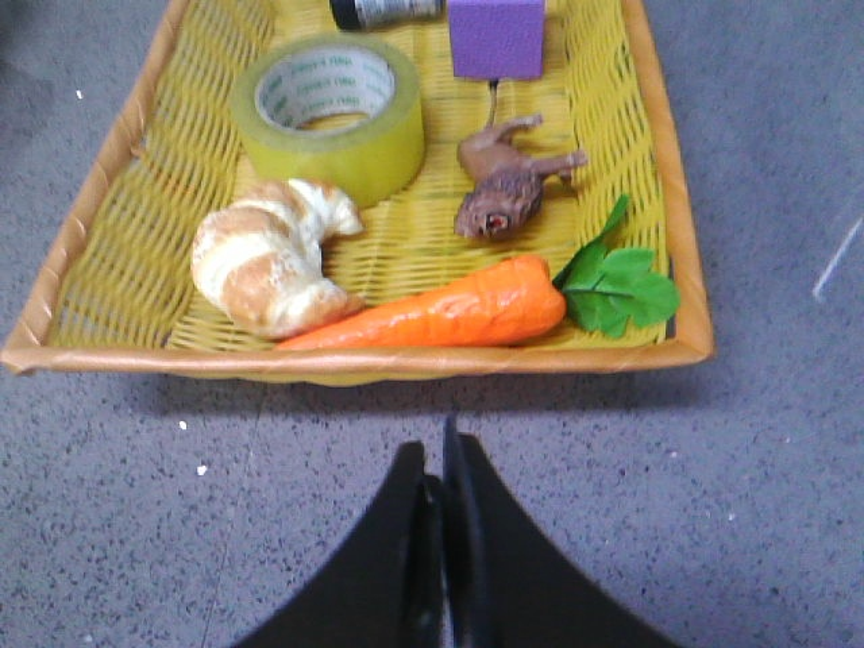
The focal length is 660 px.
Q1. Seen from the wrist camera, if the arm fetches the tape and brings it back to the gripper's starting point, is the trip out a move to the left?
A1. yes

Q2. Sweeping left in the camera image, does the gripper travel toward or away from the tape?
A2. toward

